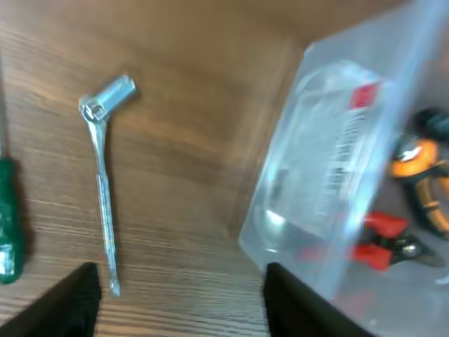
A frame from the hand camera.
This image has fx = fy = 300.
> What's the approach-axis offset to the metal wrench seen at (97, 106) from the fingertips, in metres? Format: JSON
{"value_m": 0.103}
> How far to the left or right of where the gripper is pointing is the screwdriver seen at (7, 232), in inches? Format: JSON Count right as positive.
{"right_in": -3.9}
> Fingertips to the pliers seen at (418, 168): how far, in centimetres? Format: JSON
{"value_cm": 25.2}
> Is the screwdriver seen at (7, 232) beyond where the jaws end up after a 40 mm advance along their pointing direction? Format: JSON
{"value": true}
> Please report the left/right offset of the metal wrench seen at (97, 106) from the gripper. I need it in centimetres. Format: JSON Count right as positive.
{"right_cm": -5.0}
